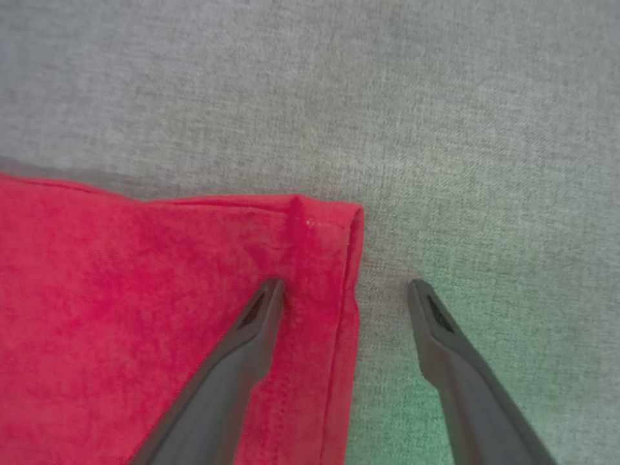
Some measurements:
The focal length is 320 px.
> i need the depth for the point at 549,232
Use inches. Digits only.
4.1
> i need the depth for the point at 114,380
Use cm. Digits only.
9.5
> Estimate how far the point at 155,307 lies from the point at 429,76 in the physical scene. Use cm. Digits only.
11.8
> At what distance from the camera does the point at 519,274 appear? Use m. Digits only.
0.104
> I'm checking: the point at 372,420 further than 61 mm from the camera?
Yes
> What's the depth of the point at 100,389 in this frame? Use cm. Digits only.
9.5
